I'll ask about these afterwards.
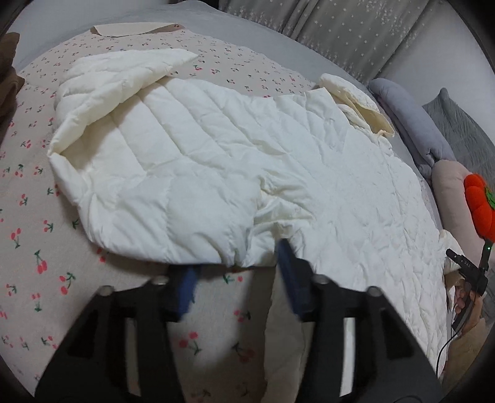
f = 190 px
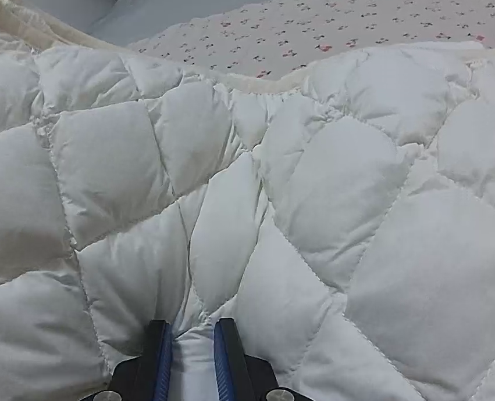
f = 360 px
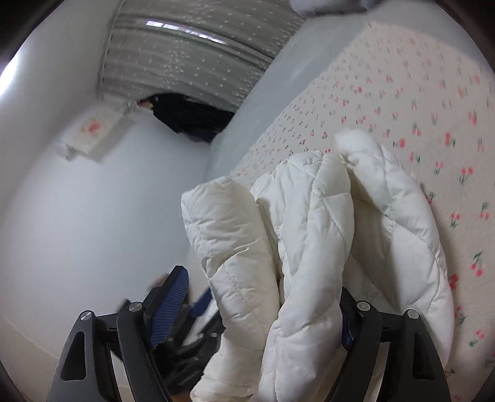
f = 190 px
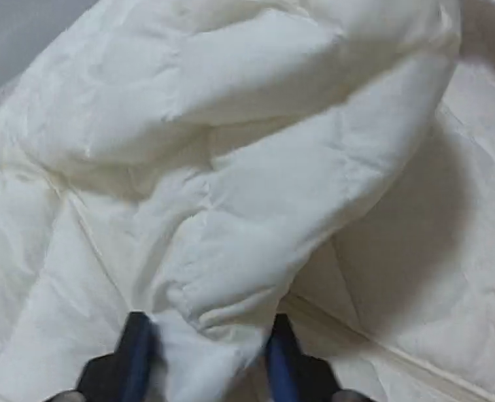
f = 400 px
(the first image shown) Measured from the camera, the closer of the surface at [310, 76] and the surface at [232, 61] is the surface at [232, 61].
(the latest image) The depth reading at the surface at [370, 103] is 9 centimetres.
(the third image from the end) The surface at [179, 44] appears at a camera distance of 44 centimetres.
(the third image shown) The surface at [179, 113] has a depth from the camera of 170 centimetres.
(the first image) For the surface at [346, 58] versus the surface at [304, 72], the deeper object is the surface at [346, 58].
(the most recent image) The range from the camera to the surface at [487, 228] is 14 centimetres.
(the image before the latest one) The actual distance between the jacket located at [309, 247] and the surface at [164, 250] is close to 156 centimetres.
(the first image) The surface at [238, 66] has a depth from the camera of 19 centimetres.
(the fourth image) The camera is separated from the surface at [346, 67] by 9 centimetres.
